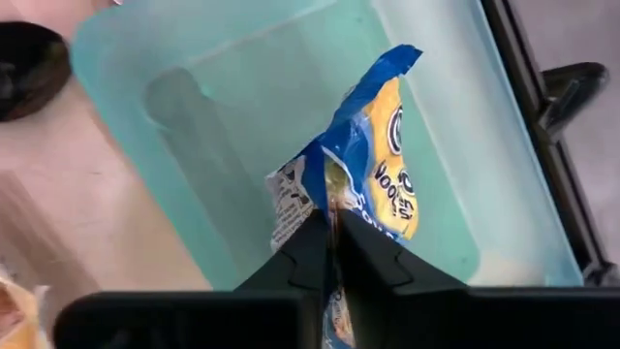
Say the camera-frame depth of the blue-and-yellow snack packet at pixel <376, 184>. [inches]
4.6

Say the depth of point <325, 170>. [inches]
3.9

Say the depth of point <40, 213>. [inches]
6.3

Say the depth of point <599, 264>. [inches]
10.8

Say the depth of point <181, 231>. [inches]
7.2

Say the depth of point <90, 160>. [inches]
6.6

